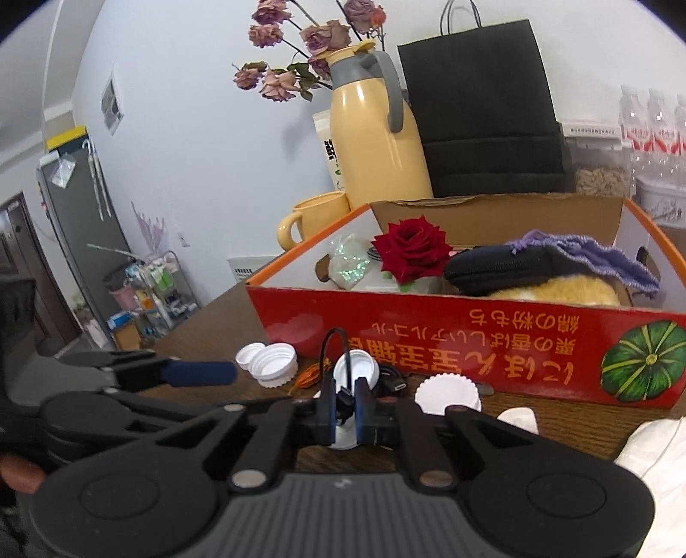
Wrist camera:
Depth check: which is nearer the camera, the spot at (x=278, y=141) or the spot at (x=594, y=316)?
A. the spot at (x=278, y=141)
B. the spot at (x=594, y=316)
B
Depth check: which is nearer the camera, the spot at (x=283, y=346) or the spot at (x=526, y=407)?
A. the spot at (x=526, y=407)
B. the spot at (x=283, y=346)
A
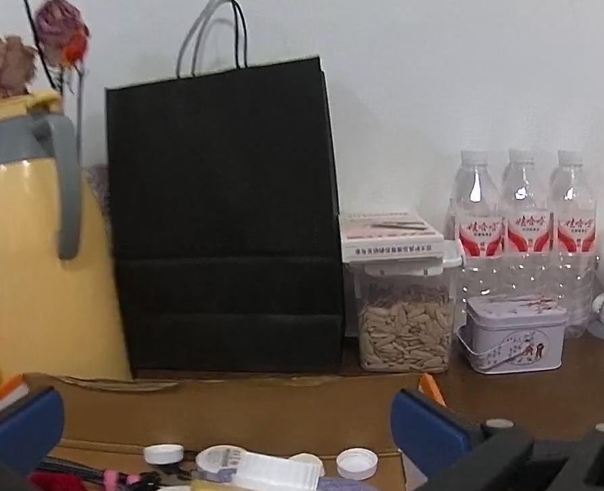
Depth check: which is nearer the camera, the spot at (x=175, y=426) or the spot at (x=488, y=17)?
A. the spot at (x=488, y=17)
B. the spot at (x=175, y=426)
B
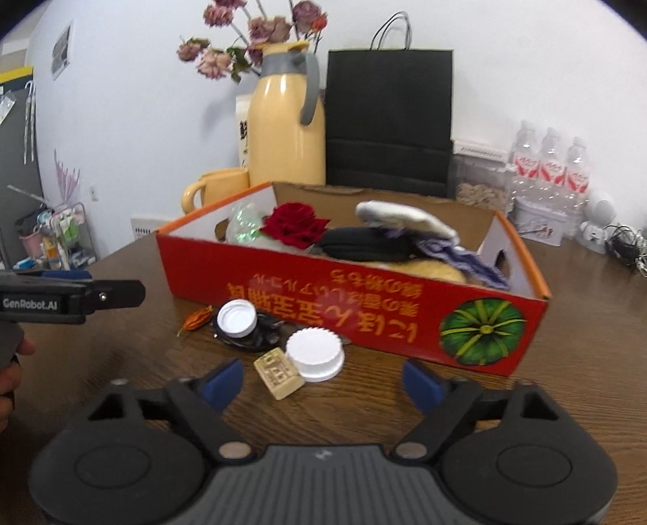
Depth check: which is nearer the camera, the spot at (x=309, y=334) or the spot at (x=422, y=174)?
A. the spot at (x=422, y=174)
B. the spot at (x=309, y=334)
B
